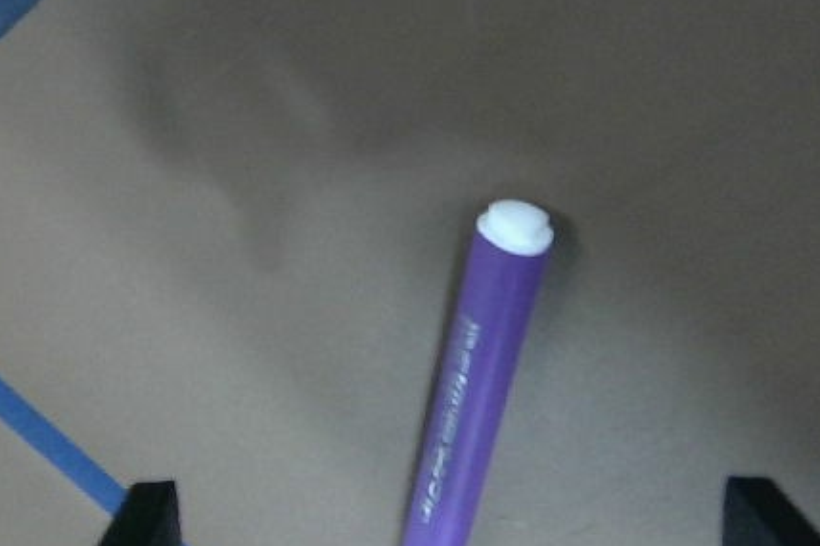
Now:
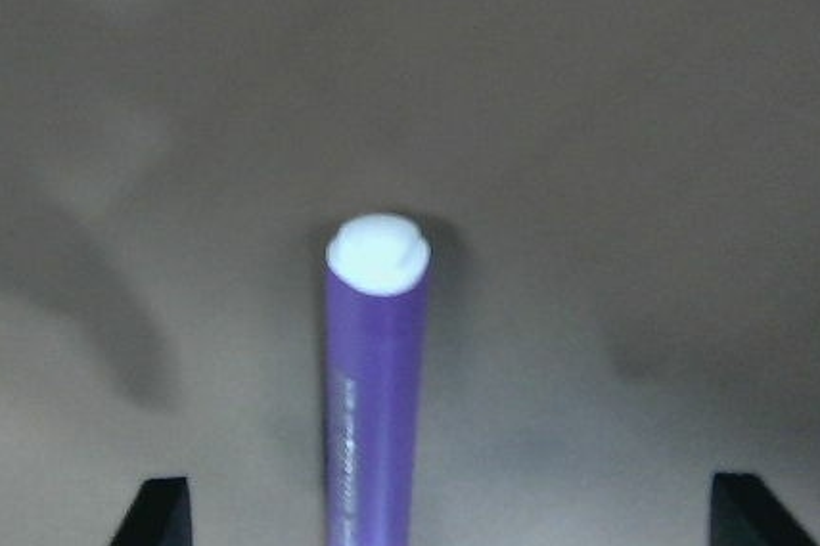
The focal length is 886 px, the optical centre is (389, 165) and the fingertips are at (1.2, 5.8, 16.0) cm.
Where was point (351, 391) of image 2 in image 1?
[474, 332]
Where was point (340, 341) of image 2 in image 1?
[472, 291]
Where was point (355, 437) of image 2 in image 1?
[467, 374]
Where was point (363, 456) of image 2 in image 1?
[468, 394]
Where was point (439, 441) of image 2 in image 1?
[523, 408]
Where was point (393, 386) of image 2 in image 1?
[506, 336]
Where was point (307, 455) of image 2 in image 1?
[415, 396]
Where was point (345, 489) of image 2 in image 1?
[448, 420]
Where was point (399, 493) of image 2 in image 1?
[488, 434]
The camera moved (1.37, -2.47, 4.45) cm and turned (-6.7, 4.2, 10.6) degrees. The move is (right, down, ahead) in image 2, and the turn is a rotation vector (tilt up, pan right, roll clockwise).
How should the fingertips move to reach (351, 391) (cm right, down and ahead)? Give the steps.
In image 1: (474, 332)
Lens distortion: small
Corrected for the turn = (474, 332) rotated by (6.7, -4.2, -10.6) degrees = (428, 214)
Shift in y = 214 - 391 = -177 px
Pixels from centre = 214 - 165 = 49 px
Depth = (focal length * move down - pixels from centre * move ahead) / shift = (886 * (-2.47) - 49 * 4.45) / (-177) = (-2188.42 - 218.05) / (-177) = -2406.47 / (-177) = 13.6 cm
Right of the camera = (x - centre x) * depth / focal length = (351 - 389) * 13.6 / 886 = -0.6 cm
Down from the camera = (y - centre y) * depth / focal length = (391 - 165) * 13.6 / 886 = 3.5 cm
From the fingertips = (right, down, depth) - fingertips = (-0.6, 3.5, 13.6) - (1.2, 5.8, 16.0) = (-1.8, -2.3, -2.4) cm
Is that point where the fingertips would close? no
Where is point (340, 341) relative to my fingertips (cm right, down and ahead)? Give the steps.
In image 1: (472, 291)
Lens distortion: small
Corrected for the turn = (472, 291) rotated by (6.7, -4.2, -10.6) degrees = (419, 176)
Shift in y = 176 - 341 = -165 px
Pixels from centre = 176 - 165 = 11 px
Depth = (focal length * move down - pixels from centre * move ahead) / shift = (886 * (-2.47) - 11 * 4.45) / (-165) = (-2188.42 - 48.95) / (-165) = -2237.37 / (-165) = 13.6 cm
Right of the camera = (x - centre x) * depth / focal length = (340 - 389) * 13.6 / 886 = -0.8 cm
Down from the camera = (y - centre y) * depth / focal length = (341 - 165) * 13.6 / 886 = 2.7 cm
From the fingertips = (right, down, depth) - fingertips = (-0.8, 2.7, 13.6) - (1.2, 5.8, 16.0) = (-2.0, -3.1, -2.4) cm
Is that point where the fingertips would close? no
